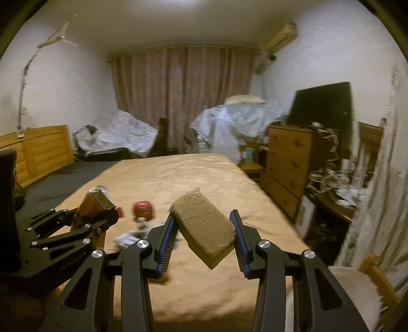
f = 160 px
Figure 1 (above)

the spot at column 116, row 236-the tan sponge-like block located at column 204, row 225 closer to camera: tan sponge-like block located at column 204, row 225
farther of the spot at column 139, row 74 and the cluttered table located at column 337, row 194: spot at column 139, row 74
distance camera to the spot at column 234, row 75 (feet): 8.1
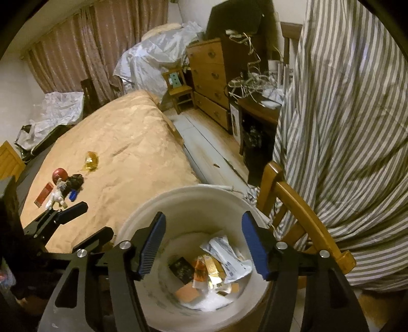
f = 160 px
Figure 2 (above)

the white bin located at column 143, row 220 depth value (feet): 0.9
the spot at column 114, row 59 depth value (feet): 5.6
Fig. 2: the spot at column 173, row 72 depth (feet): 5.6
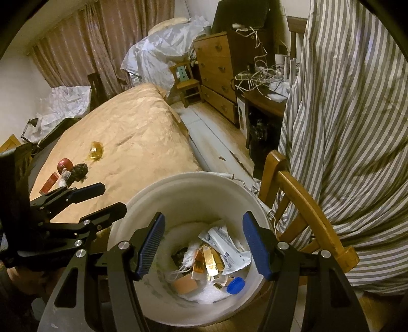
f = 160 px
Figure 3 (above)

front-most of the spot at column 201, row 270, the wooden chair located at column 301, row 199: wooden chair located at column 301, row 199
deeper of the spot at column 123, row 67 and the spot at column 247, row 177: spot at column 123, row 67
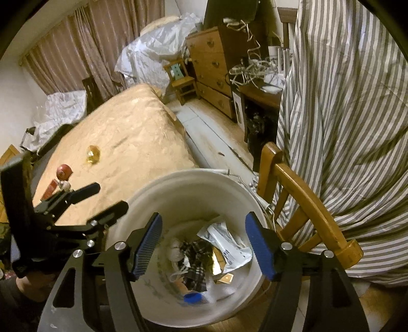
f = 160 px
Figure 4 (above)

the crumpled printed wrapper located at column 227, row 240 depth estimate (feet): 1.0
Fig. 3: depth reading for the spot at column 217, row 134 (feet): 4.4
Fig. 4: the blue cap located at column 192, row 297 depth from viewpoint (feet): 0.9
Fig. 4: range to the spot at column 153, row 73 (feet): 5.3
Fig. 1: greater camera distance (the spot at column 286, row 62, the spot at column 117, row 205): spot at column 286, row 62
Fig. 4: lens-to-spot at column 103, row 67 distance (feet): 5.5
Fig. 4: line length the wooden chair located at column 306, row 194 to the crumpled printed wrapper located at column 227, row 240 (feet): 0.6
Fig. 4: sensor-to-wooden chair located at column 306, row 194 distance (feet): 0.7
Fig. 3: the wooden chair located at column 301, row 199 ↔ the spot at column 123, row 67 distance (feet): 8.7
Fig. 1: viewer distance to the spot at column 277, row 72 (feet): 6.3
